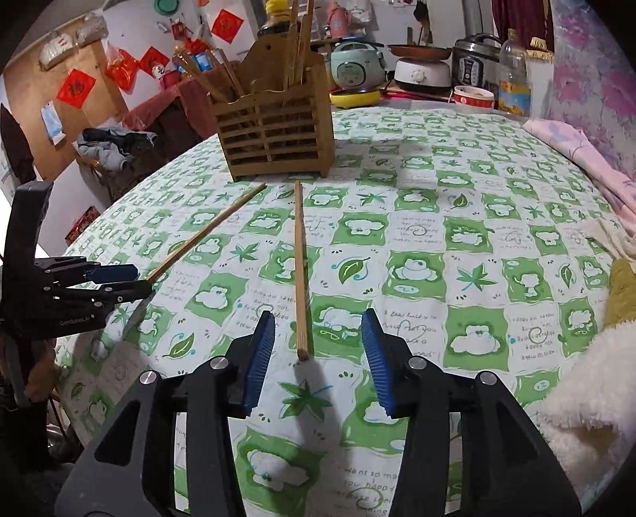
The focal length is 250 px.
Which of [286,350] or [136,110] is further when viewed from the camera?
[136,110]

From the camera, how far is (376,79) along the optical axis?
759 mm

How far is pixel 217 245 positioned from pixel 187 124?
193.5cm

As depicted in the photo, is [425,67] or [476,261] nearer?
[476,261]

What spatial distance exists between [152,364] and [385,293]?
0.571 ft

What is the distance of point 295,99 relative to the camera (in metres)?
0.231

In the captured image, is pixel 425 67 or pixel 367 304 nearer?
pixel 367 304

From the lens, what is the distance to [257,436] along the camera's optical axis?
98 mm

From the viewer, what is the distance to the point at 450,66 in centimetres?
61.2

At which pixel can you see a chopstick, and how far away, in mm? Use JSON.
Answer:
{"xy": [301, 270], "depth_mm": 180}

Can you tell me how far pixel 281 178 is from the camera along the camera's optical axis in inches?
11.87

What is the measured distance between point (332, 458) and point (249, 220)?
218 millimetres

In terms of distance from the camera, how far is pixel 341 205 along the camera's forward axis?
0.233 m

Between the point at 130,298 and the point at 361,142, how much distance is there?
14.63 inches

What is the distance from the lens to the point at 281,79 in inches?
10.21

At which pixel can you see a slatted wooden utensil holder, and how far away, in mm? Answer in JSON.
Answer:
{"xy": [274, 135], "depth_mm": 269}

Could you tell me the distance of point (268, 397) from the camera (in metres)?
0.115

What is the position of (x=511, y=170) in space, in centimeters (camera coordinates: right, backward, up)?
(26.5, -24.3, 11.6)

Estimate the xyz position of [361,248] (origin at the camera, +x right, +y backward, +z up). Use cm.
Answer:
(3.4, -18.7, 0.5)
